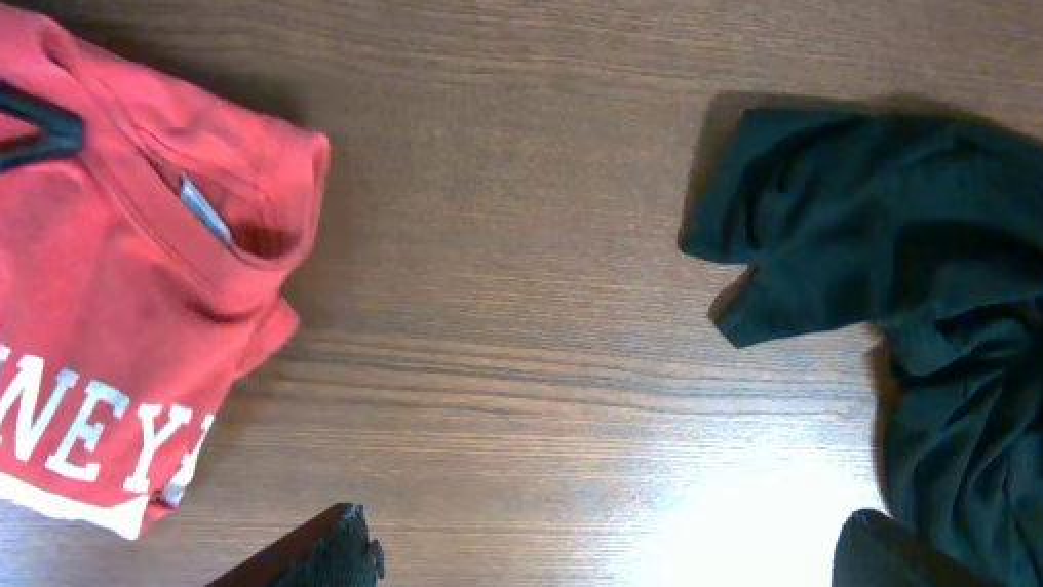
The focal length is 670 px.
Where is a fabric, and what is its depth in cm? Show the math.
Location: (122, 310)
Opposite edges: (27, 504), (148, 69)
Span in the image = sqrt((148 - 27)^2 + (504 - 69)^2) = 452 px
Real span: about 19.3 cm
Depth = focal length * real span / span in the image = 670 * 19.3 / 452 = 28.6 cm
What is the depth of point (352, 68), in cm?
33.4
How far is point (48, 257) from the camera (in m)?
0.275
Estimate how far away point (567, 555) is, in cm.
37.3
